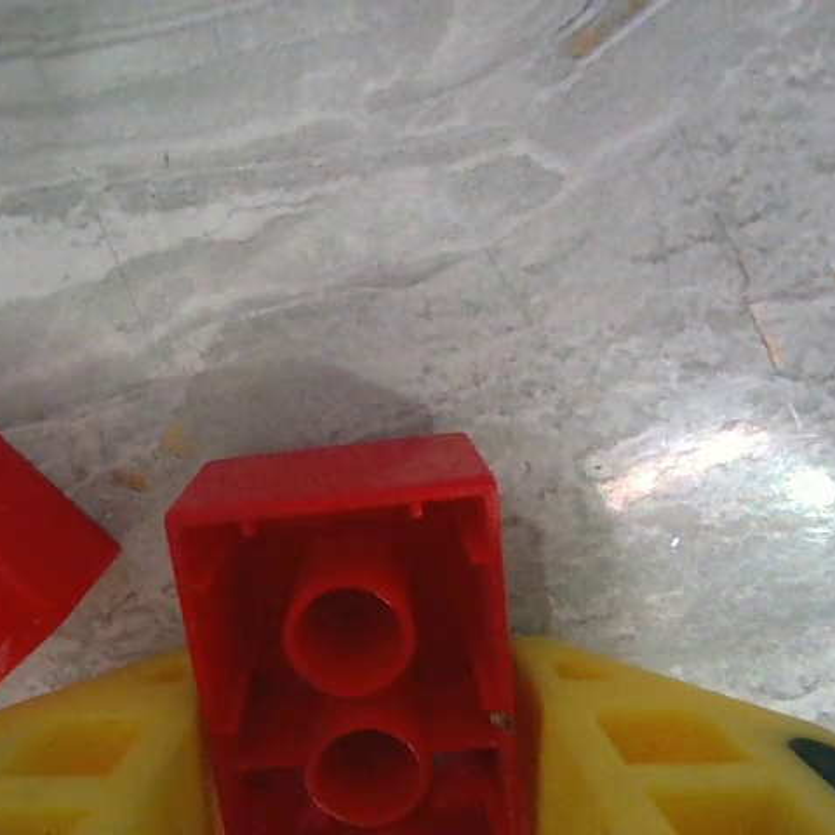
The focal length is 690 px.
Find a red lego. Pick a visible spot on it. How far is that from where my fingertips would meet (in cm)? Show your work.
Where the fingertips would meet: pixel (367, 675), depth ≈ 9.3 cm
Red lego: pixel (340, 573), depth ≈ 6.9 cm
Forward = object depth − fingertip depth = 6.9 − 9.3 = -2.4 cm
Right of the fingertips ≈ -0.3 cm
Down from the fingertips ≈ -1.9 cm
Distance = √(forward² + right² + down²) = √((-2.4)² + (-0.3)² + (-1.9)²) = 3.1 cm
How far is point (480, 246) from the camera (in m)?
0.081
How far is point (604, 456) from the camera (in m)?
0.087
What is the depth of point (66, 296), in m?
0.083
